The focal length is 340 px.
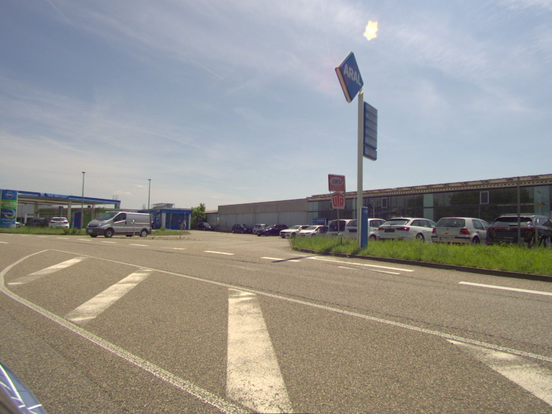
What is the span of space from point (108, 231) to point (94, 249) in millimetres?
11911

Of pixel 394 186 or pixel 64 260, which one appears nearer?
pixel 64 260

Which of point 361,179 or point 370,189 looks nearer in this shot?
point 361,179

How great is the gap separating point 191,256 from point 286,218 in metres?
36.0

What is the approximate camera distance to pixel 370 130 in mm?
15185

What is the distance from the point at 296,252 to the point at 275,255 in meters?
1.37

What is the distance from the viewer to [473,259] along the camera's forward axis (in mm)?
8573

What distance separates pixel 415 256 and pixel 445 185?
24200 mm

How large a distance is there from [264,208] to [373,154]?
119 ft

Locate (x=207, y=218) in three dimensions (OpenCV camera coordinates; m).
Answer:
(-13.15, 2.15, 66.45)

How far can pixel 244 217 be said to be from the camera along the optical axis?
183 feet

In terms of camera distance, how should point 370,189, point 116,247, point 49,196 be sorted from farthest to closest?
point 49,196 > point 370,189 > point 116,247

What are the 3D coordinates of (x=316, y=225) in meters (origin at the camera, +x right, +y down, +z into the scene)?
(4.34, 1.89, 37.03)

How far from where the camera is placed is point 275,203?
4868 centimetres

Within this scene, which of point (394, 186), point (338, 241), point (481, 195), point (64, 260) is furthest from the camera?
point (394, 186)

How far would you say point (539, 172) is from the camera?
2431cm

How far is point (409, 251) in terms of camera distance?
32.2 ft

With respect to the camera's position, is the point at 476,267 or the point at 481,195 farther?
the point at 481,195

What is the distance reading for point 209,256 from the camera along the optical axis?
1120 cm

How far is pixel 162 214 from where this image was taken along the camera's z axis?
62.2 m

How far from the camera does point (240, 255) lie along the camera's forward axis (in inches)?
443

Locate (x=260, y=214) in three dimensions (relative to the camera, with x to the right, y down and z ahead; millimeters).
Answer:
(-2353, 1085, 52175)

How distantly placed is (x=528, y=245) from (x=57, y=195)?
64.2m
